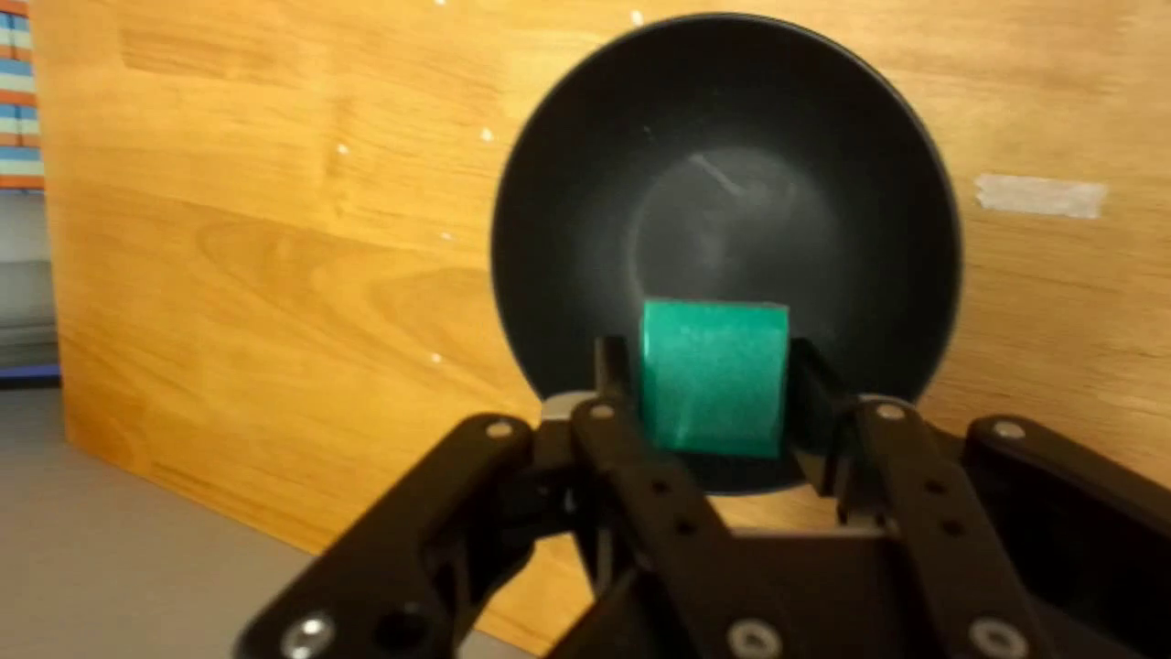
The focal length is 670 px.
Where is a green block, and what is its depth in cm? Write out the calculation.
Location: (716, 377)
Edge pixels: (711, 454), (715, 302)
Apparent size = sqrt((715 - 711)**2 + (454 - 302)**2) = 152 px
Real size ~ 3.4 cm
Depth = focal length * real size / apparent size = 670 * 3.4 / 152 = 15.0 cm
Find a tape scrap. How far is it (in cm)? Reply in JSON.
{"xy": [1040, 196], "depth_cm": 24.6}
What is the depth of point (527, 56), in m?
0.32
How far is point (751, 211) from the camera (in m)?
0.28
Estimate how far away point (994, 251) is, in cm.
25.5
